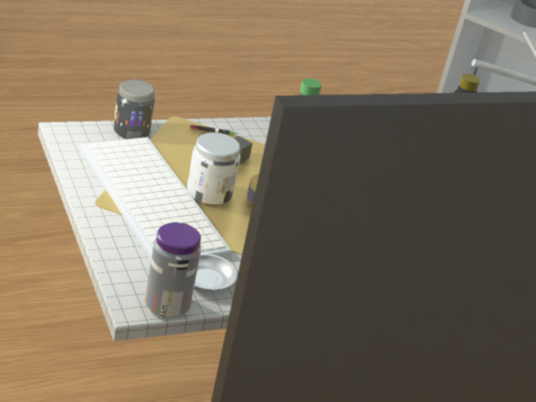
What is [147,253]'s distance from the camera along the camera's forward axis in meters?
1.592

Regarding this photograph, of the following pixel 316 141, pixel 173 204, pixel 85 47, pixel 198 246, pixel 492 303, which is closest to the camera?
pixel 316 141

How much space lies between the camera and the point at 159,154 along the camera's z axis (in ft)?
5.994

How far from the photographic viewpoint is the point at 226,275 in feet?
5.176

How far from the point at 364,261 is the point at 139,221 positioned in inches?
28.18

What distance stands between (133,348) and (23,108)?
1279mm

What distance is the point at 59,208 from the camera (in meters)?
3.115

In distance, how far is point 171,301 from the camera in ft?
4.774

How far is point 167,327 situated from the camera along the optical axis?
1.476 metres

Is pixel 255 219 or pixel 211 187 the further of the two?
pixel 211 187

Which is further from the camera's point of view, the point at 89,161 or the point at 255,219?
the point at 89,161

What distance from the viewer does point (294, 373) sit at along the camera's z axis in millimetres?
1046

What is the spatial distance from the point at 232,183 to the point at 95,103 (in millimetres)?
2080

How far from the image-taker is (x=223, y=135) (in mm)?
1741

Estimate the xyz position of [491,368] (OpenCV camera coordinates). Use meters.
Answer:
(0.258, 0.193, 1.168)

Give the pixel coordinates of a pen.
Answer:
(212,129)

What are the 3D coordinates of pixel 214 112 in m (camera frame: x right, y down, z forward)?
(-0.201, -0.333, 3.816)

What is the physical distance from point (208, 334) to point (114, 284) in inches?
49.66
